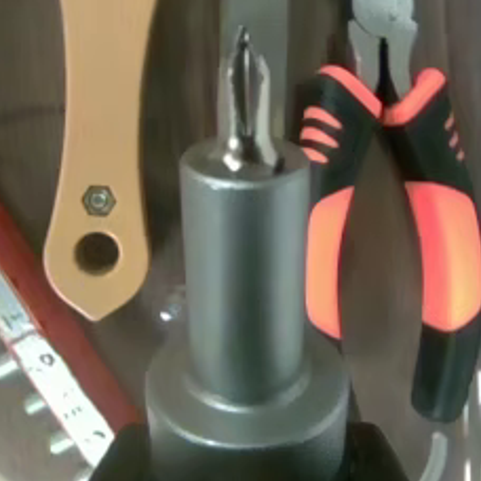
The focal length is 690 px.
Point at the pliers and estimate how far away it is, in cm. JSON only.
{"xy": [344, 114], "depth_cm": 17.2}
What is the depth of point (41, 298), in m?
0.176
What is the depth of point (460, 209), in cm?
17.6
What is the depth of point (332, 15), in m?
0.181
